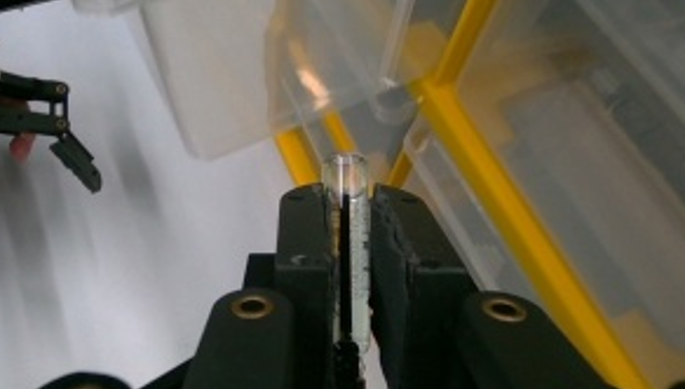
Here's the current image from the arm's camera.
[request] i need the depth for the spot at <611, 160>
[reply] 13.6 cm.
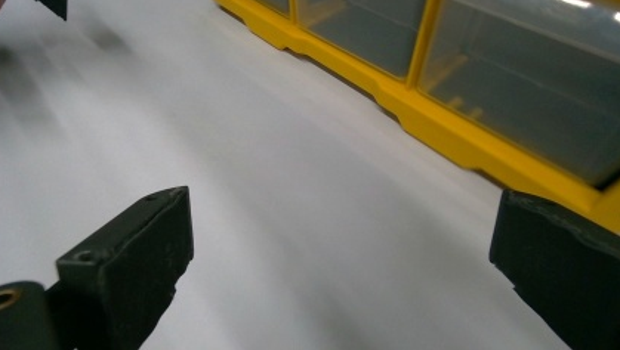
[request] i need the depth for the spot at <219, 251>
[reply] 17.7 cm.
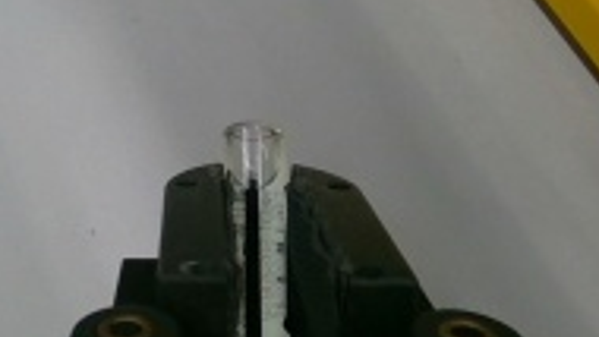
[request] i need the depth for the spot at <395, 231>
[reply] 20.6 cm.
